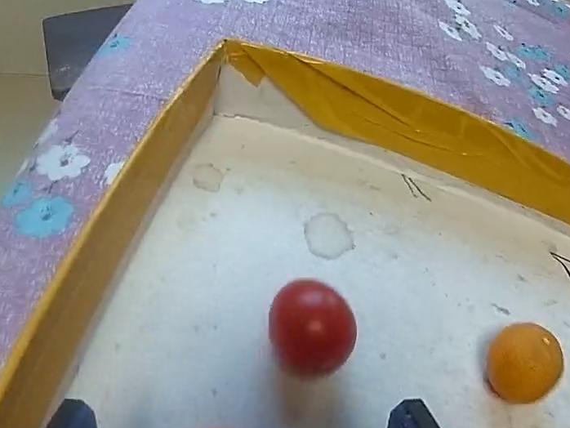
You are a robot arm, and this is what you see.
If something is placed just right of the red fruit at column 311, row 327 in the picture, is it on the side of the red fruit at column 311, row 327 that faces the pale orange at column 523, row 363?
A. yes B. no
A.
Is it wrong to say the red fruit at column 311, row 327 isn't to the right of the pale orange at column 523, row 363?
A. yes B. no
B.
